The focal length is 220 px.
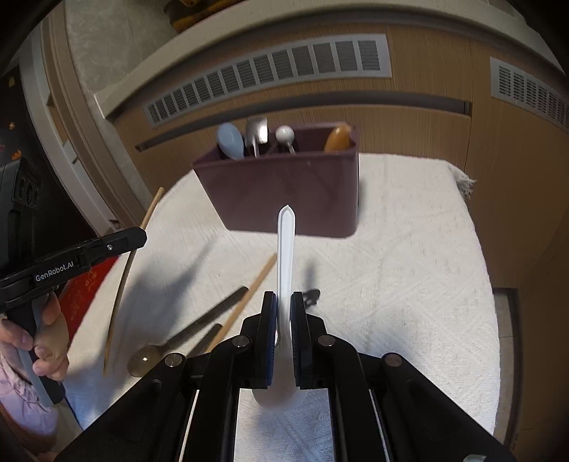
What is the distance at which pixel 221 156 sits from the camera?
27.3 cm

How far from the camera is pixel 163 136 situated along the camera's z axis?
496 mm

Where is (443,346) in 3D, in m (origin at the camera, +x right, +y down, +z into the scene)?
(0.134, 0.088, 0.130)

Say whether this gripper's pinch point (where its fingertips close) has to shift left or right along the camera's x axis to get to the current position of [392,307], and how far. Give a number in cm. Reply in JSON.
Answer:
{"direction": "right", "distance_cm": 9.5}

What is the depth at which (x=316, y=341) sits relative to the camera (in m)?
0.075

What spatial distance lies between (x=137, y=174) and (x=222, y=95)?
19.20 inches

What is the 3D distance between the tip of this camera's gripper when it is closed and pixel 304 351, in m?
0.057

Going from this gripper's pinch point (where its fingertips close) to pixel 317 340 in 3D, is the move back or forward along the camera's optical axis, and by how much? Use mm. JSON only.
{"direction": "back", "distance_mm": 53}

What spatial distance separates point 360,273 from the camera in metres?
0.204

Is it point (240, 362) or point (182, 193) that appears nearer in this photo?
point (240, 362)

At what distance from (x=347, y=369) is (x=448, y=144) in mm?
422

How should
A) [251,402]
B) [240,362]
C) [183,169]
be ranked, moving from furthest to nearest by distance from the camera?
[183,169] > [251,402] > [240,362]

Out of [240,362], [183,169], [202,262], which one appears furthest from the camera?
[183,169]

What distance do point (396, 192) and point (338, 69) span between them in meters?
0.227

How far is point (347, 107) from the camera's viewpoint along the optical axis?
0.321 metres

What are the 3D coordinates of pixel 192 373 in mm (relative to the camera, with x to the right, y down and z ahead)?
(-32, 47, 62)

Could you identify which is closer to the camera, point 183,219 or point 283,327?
point 283,327

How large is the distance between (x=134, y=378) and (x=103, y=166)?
66.2 centimetres

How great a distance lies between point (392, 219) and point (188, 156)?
525 millimetres

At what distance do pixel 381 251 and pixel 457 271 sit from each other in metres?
0.090

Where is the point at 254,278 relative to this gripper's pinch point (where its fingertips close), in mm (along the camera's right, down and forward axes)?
(-32, 4, 103)

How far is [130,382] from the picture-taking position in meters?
0.161

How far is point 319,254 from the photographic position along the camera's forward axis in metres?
0.234

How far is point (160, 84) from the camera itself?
36.9 centimetres

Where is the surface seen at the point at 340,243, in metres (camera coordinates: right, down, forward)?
(0.064, 0.003, 0.237)

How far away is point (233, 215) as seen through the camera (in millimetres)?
271
